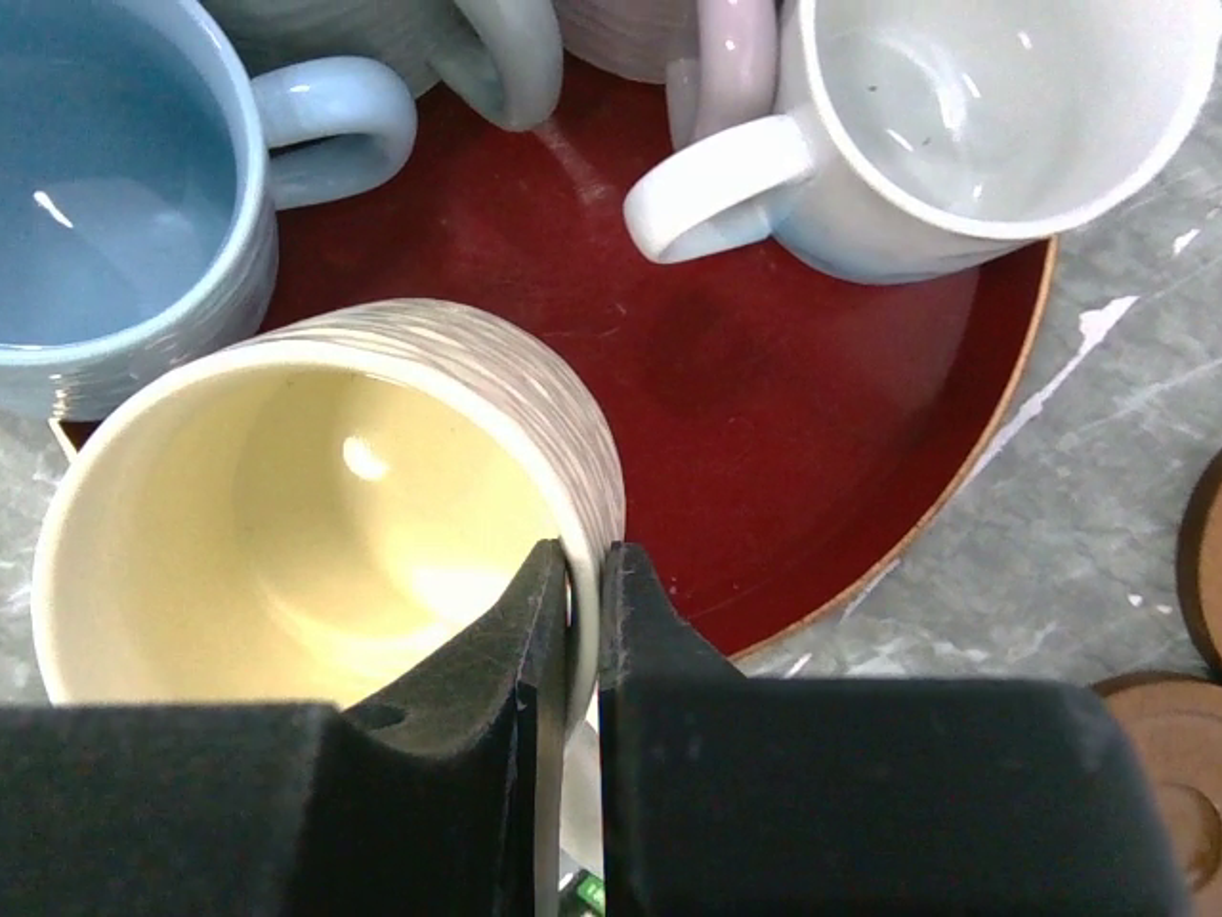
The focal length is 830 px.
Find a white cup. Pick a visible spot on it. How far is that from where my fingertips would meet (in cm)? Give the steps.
Where the fingertips would meet: pixel (594, 559), depth ≈ 14.9 cm
White cup: pixel (972, 123), depth ≈ 24.4 cm
Forward = object depth − fingertip depth = 24.4 − 14.9 = 9.5 cm
Right of the fingertips ≈ 10.9 cm
Down from the fingertips ≈ -11.7 cm
Total distance = √(forward² + right² + down²) = √(9.5² + 10.9² + (-11.7)²) = 18.6 cm
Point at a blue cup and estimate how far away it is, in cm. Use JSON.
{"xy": [46, 186], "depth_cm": 22.5}
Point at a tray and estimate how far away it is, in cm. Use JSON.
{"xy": [799, 390], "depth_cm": 25.9}
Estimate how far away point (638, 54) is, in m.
0.230
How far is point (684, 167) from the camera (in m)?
0.176
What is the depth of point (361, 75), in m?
0.190
